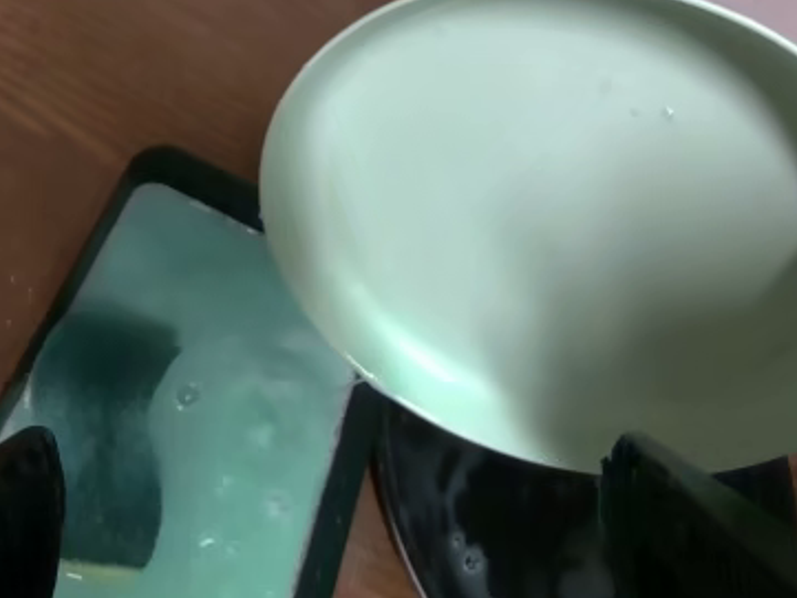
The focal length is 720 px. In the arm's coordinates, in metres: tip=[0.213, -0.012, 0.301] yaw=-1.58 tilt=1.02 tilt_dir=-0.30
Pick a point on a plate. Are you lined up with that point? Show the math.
Plate: at (581, 182)
Spot straight below the gripper: (55, 558)
Offset right in the image ≈ 0.103 m
Offset up in the image ≈ 0.096 m
Image right, in the arm's axes = (cos(yaw), sin(yaw)) = (cos(-1.58), sin(-1.58)) = (-0.009, -1.000)
Image up, in the arm's axes = (-sin(yaw), cos(yaw)) = (1.000, -0.009)
Move = offset right * image right + offset up * image up = 0.103 * (-0.009, -1.000) + 0.096 * (1.000, -0.009) = (0.095, -0.104) m
Goal = tip + move = (0.213, -0.012) + (0.095, -0.104) = (0.308, -0.116) m
Distance to move = sqrt(0.095^2 + (-0.104)^2) = 0.141 m
Lined up (within 0.02 m)? 0.141 >= 0.02, so no
